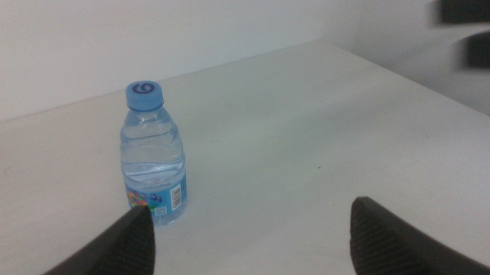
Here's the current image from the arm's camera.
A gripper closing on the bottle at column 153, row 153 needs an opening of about 6.0 centimetres.
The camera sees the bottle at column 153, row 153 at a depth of 32.9 centimetres.
